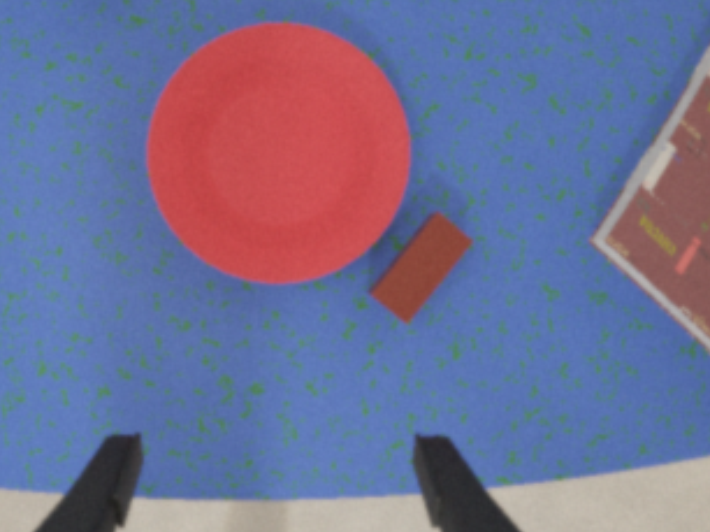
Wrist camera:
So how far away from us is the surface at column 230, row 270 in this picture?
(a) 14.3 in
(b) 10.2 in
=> (a) 14.3 in
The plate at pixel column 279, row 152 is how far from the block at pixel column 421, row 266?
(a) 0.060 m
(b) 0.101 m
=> (b) 0.101 m
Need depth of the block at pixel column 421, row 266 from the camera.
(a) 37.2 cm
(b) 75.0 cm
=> (a) 37.2 cm
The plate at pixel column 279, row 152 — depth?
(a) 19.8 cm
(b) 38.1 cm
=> (b) 38.1 cm
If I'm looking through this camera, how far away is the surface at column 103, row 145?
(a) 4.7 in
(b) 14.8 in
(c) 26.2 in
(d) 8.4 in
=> (b) 14.8 in
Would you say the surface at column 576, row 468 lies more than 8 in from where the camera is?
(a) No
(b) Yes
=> (b) Yes
